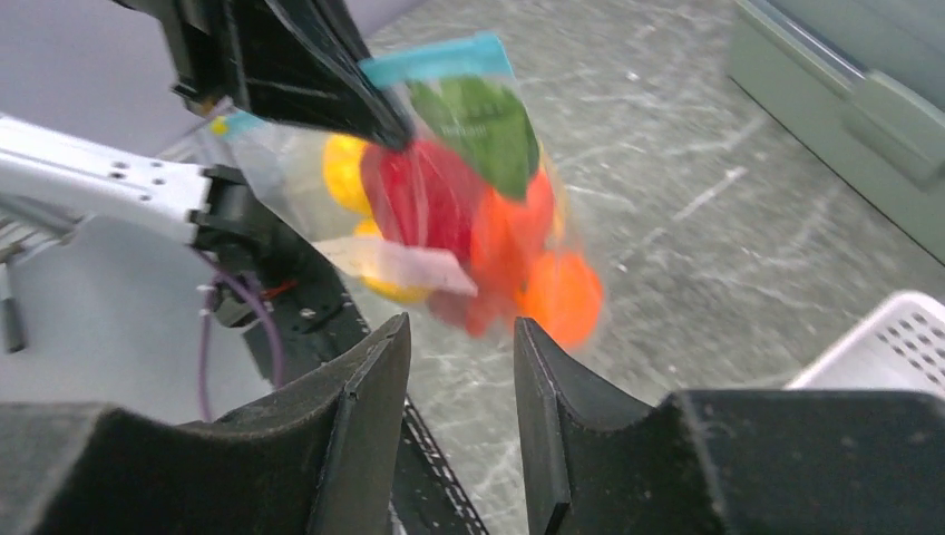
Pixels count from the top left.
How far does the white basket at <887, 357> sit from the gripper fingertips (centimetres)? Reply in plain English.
44.6 centimetres from the fingertips.
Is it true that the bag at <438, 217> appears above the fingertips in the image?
Yes.
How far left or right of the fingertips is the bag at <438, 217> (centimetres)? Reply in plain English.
My estimate is 1.8 centimetres to the left.
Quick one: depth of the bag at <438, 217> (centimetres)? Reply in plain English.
The depth is 26.1 centimetres.
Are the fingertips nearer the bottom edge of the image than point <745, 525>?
No.
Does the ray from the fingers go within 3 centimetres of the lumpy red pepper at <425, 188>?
no
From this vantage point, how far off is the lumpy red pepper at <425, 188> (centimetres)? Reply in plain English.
Roughly 25.8 centimetres from the viewpoint.
